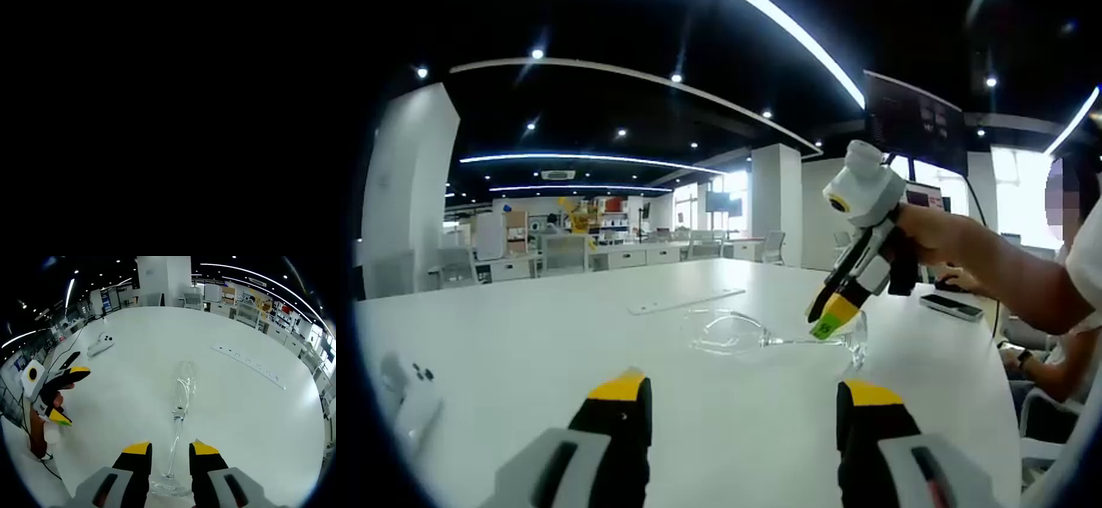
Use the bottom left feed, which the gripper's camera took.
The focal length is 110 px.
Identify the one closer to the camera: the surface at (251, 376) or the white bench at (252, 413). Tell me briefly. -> Pretty sure it's the white bench at (252, 413).
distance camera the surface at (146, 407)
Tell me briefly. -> 21.4 cm.
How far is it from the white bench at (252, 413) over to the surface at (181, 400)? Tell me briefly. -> Estimated: 16.3 cm.
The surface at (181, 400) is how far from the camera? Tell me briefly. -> Looks like 22.1 cm.
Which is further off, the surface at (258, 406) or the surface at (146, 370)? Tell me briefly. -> It's the surface at (146, 370).
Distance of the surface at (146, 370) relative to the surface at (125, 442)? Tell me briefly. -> Close to 18.5 cm.
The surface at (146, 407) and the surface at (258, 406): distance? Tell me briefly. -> About 25.6 cm.
